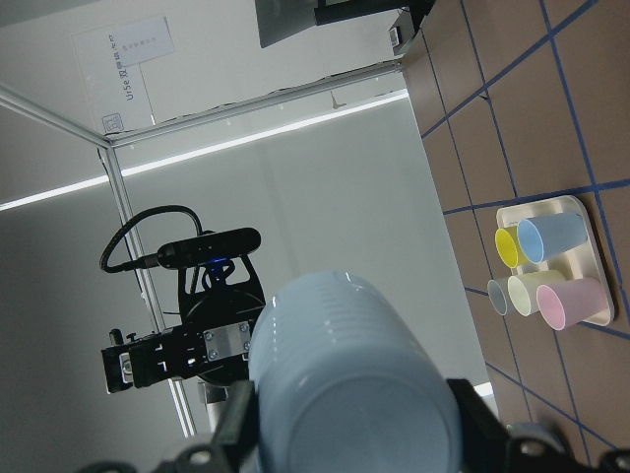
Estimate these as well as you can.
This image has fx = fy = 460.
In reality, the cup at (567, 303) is 6.3 centimetres wide.
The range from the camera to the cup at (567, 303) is 70.9 centimetres.
